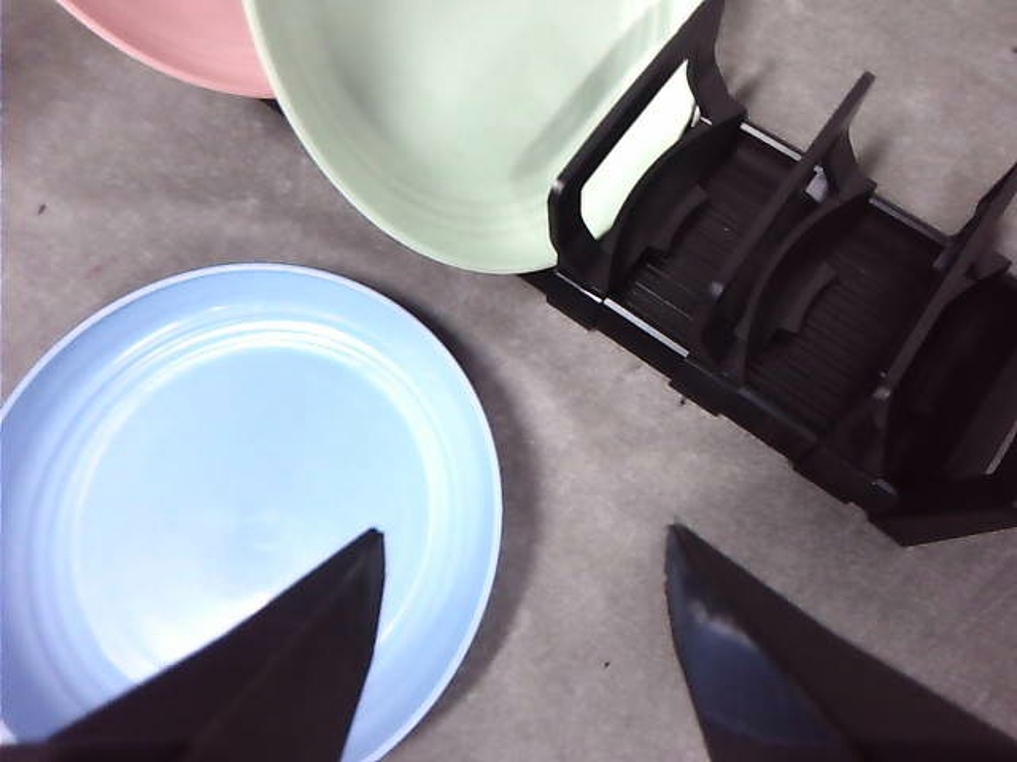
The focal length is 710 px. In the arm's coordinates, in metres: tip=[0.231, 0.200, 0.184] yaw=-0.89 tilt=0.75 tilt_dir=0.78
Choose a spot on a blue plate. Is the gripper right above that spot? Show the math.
Blue plate: at (240, 478)
Where the gripper would land: (557, 611)
Offset right in the image ≈ -0.124 m
Offset up in the image ≈ 0.048 m
Image right, in the arm's axes = (cos(yaw), sin(yaw)) = (cos(-0.89), sin(-0.89)) = (0.629, -0.777)
Image up, in the arm's axes = (-sin(yaw), cos(yaw)) = (0.777, 0.629)
Move = offset right * image right + offset up * image up = -0.124 * (0.629, -0.777) + 0.048 * (0.777, 0.629) = (-0.041, 0.127) m
New position = tip + move = (0.231, 0.200) + (-0.041, 0.127) = (0.190, 0.327) m
Distance to move = sqrt((-0.041)^2 + 0.127^2) = 0.133 m
Lined up (within 0.02 m)? 0.133 >= 0.02, so no
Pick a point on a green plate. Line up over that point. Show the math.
Green plate: at (463, 111)
Where the gripper would land: (557, 611)
Offset right in the image ≈ -0.033 m
Offset up in the image ≈ 0.177 m
Image right, in the arm's axes = (cos(yaw), sin(yaw)) = (cos(-0.89), sin(-0.89)) = (0.629, -0.777)
Image up, in the arm's axes = (-sin(yaw), cos(yaw)) = (0.777, 0.629)
Move = offset right * image right + offset up * image up = -0.033 * (0.629, -0.777) + 0.177 * (0.777, 0.629) = (0.117, 0.137) m
New position = tip + move = (0.231, 0.200) + (0.117, 0.137) = (0.348, 0.337) m
Distance to move = sqrt(0.117^2 + 0.137^2) = 0.180 m
Lined up to begin with (within 0.02 m)? 0.180 >= 0.02, so no
